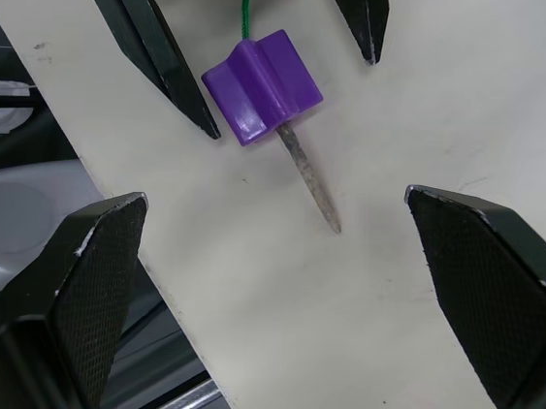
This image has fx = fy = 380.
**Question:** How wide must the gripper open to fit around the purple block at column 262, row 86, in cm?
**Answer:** I'd say 3.3 cm.

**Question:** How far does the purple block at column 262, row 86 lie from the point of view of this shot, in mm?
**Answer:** Close to 126 mm.

